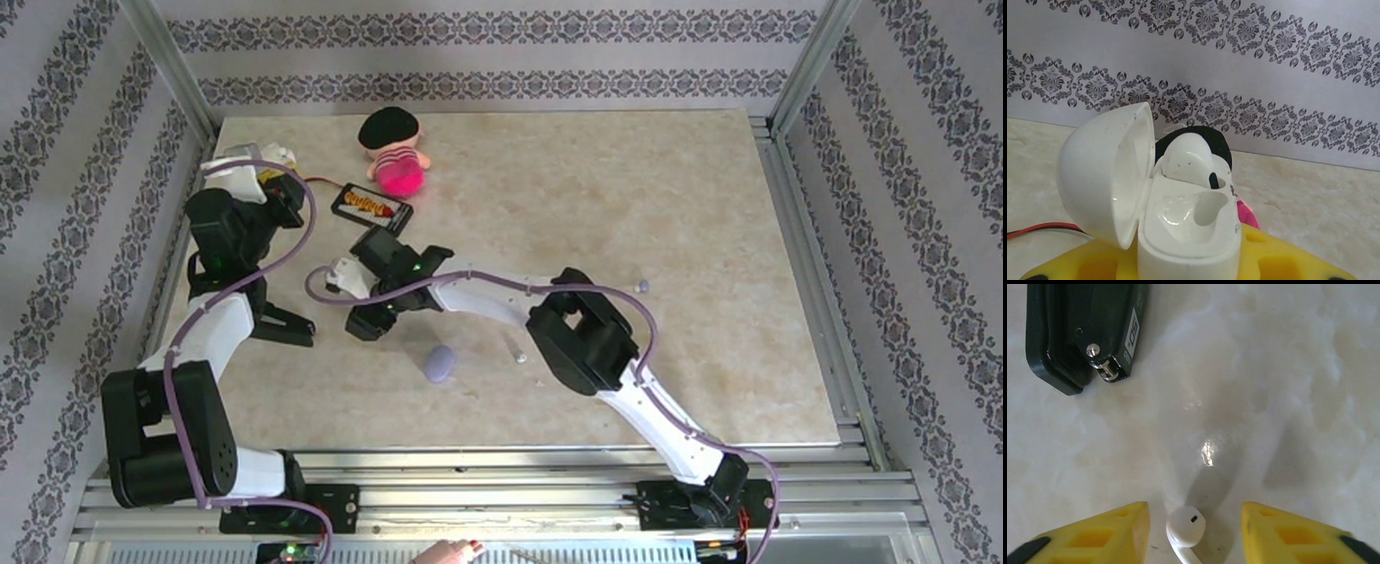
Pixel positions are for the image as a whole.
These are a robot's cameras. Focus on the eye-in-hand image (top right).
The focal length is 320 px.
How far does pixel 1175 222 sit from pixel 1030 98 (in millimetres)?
438

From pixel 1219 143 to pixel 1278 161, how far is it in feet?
0.69

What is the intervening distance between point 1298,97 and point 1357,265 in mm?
254

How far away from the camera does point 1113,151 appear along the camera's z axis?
6.1cm

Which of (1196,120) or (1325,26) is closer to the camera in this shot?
(1325,26)

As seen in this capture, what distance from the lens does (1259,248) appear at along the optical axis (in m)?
0.07

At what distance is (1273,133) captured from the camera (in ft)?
1.81

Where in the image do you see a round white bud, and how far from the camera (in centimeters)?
(1186,159), 7.7 centimeters

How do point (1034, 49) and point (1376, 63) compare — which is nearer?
point (1034, 49)

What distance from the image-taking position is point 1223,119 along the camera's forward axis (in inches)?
20.28

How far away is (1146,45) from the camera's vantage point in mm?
415

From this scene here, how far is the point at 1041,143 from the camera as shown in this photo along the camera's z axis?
42.9 centimetres

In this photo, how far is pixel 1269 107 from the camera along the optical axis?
51.5 centimetres

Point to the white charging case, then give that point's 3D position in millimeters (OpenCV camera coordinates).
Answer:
[1191, 249], at (0, 19, 57)

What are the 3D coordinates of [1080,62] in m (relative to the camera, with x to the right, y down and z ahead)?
(-0.150, -0.102, 0.415)

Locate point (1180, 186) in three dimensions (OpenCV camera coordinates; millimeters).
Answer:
(-3, 11, 75)

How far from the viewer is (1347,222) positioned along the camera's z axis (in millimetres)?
506

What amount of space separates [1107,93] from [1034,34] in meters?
0.12

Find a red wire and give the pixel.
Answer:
(1018, 233)

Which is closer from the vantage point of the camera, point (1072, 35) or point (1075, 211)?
point (1075, 211)
